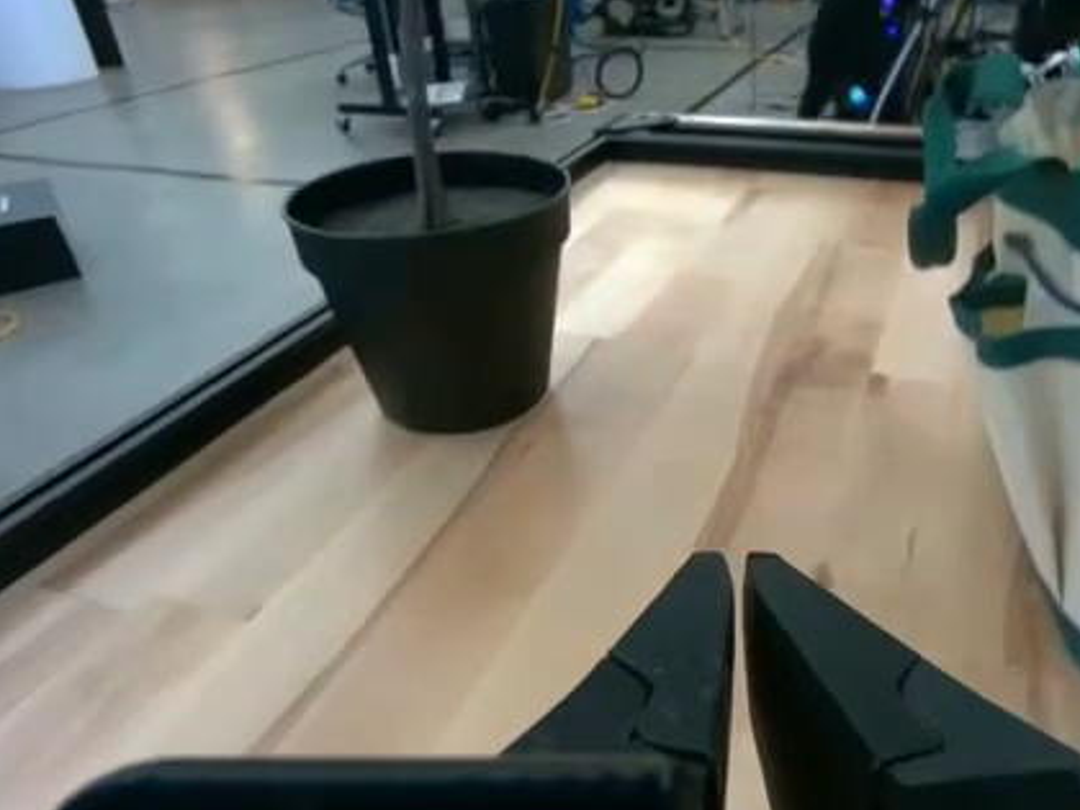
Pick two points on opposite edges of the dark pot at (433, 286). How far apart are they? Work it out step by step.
True size ≈ 9.4 cm
Edge pixels: (325, 291), (556, 291)
Size in pixels = 556 - 325 = 231 px
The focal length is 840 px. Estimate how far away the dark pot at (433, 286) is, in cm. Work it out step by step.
Depth = focal length · true size / size in pixels = 840 · 9.4 / 231 = 34.2 cm
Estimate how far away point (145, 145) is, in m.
4.230
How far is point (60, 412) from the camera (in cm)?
211.3
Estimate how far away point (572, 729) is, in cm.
6.2
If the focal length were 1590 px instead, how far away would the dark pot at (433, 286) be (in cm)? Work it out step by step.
Depth = focal length · true size / size in pixels = 1590 · 9.4 / 231 = 64.7 cm
